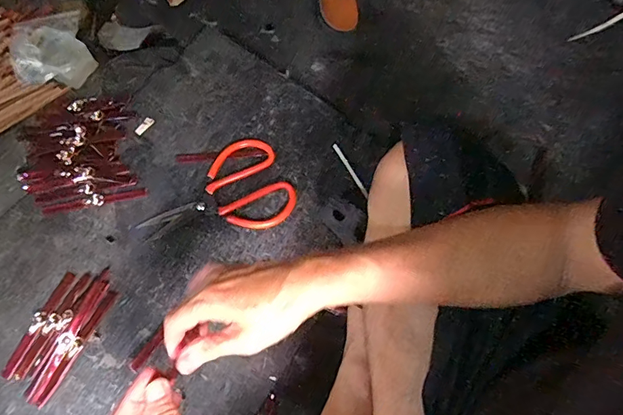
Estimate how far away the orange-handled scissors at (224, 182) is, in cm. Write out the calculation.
Opposite edges: (147, 240), (262, 140)
Physical size across the view: about 21.4 cm
Size in pixels = sqrt((262 - 147)^2 + (240 - 140)^2) = 152 px
Focal length: about 420 px
Distance = focal length * physical size / size in pixels = 420 * 21.4 / 152 = 59.1 cm
